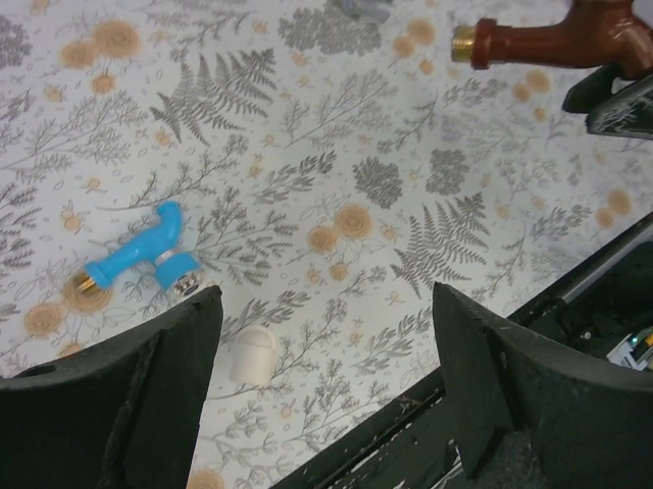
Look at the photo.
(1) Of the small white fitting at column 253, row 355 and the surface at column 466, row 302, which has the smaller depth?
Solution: The surface at column 466, row 302
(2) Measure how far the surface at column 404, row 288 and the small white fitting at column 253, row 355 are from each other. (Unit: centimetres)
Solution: Around 18.3 cm
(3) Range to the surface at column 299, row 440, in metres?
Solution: Around 0.370 m
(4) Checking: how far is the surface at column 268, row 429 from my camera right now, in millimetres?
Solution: Around 365 mm
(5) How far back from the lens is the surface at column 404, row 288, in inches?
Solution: Around 17.0 in
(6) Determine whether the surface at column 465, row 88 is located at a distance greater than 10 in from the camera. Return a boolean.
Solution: True
